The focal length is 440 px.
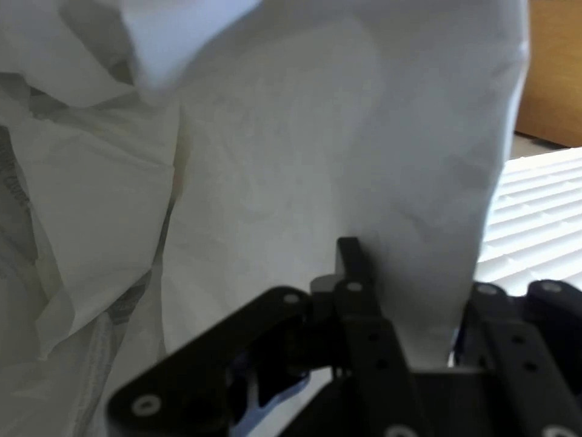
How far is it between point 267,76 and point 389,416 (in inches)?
5.88

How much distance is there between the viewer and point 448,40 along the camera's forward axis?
11.9 cm

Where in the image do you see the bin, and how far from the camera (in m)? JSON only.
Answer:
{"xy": [506, 115], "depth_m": 0.114}

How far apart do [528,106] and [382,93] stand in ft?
5.546

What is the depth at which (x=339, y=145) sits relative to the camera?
0.534ft

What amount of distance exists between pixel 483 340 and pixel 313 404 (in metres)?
0.041

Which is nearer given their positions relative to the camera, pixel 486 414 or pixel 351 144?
pixel 486 414

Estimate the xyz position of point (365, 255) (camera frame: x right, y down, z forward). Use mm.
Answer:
(26, 13, 157)

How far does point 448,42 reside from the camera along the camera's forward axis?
11.9cm

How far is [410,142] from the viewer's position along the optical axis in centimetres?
13.4

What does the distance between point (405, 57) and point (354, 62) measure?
2.2 centimetres

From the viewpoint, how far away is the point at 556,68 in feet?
4.827

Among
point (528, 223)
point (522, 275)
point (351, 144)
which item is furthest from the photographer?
point (528, 223)

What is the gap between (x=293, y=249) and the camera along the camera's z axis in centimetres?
20.4

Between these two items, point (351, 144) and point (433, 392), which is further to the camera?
point (351, 144)

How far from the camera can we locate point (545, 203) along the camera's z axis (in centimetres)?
93.4

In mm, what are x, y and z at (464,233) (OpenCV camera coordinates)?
(49, 4, 125)

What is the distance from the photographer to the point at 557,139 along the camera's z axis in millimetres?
1518
